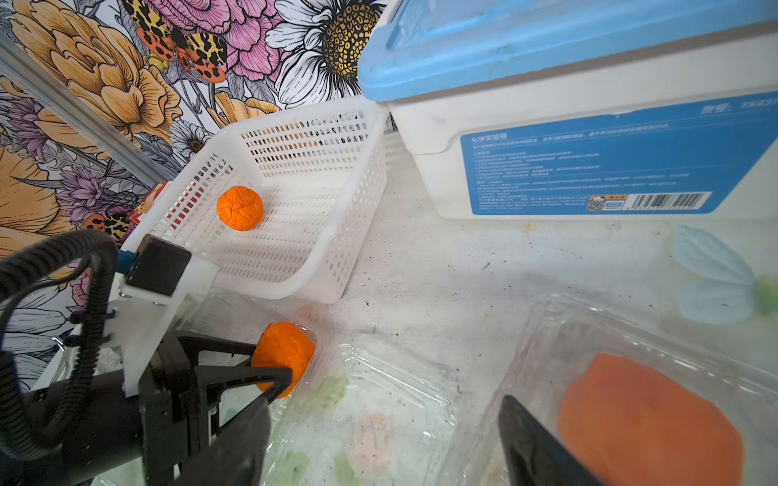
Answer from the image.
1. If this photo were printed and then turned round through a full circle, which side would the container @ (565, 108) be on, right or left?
right
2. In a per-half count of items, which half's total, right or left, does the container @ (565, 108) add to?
right
